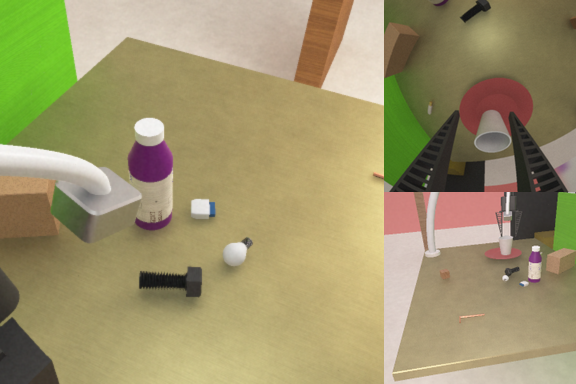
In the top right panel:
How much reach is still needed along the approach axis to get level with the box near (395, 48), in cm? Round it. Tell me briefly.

Still 7 cm.

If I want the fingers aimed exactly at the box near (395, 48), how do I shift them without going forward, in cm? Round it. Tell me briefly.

20 cm left and 9 cm up should do it.

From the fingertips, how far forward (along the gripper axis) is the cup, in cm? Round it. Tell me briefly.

5 cm ahead.

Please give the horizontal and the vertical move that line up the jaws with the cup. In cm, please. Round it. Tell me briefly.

I'd say 2 cm right and 14 cm down.

